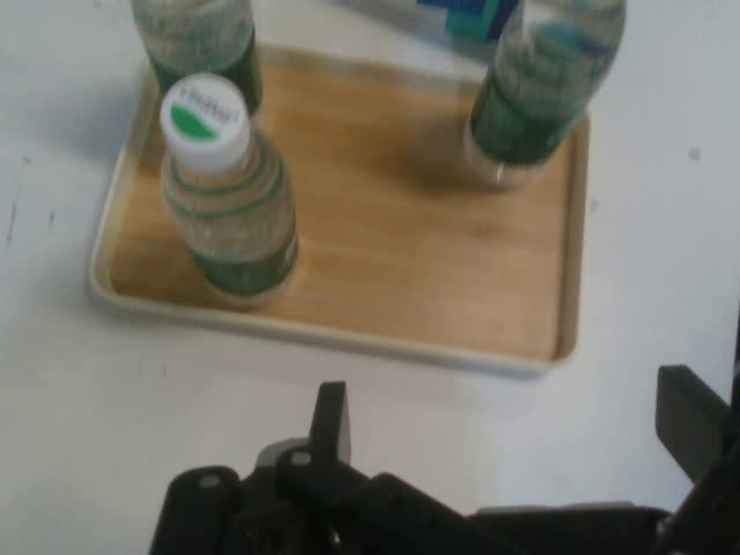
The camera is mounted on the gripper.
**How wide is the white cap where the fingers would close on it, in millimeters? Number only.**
32

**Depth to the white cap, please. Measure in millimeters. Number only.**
263

